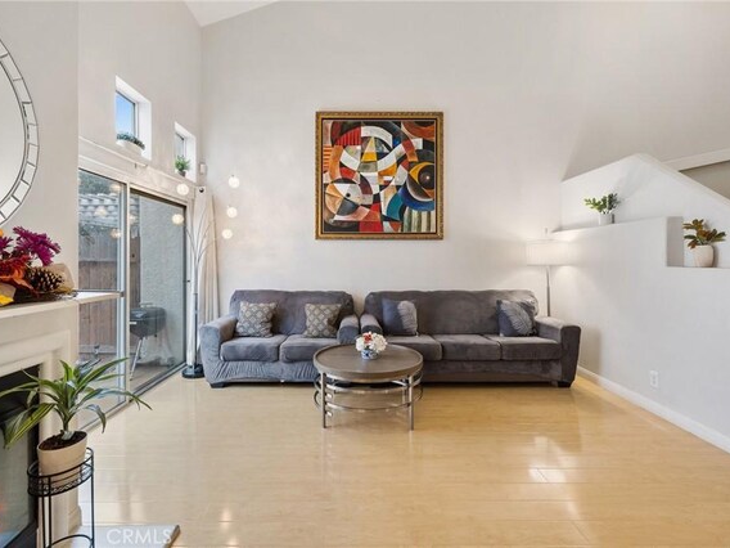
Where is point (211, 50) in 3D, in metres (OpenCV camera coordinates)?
(-1.90, -2.75, 4.49)

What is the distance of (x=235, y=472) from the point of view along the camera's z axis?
2200 mm

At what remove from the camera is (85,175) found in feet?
8.92

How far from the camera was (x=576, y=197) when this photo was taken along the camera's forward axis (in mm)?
4397

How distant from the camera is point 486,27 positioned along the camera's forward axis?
4592 millimetres

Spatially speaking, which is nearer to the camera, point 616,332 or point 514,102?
point 616,332

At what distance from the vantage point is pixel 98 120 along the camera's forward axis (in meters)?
2.71

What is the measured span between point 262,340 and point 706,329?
12.1ft

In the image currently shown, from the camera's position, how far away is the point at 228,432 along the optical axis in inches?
107

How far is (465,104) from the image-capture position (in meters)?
4.62

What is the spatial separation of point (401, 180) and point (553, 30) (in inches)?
103

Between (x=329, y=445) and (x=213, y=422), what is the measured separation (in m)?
1.01

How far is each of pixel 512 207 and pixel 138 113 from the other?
4250 mm

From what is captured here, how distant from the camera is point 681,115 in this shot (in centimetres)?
468

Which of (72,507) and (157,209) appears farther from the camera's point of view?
(157,209)

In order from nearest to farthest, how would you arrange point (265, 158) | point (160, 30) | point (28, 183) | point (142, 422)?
point (28, 183) → point (142, 422) → point (160, 30) → point (265, 158)

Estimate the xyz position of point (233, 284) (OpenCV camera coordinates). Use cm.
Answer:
(-165, 14, 456)

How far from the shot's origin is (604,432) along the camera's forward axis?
2795 millimetres

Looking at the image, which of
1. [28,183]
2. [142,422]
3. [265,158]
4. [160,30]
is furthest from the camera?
[265,158]

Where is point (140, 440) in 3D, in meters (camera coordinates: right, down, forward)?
(-1.60, 1.18, 2.57)

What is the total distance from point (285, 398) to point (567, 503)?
231 cm

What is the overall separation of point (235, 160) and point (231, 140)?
0.24 meters

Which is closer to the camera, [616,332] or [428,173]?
[616,332]
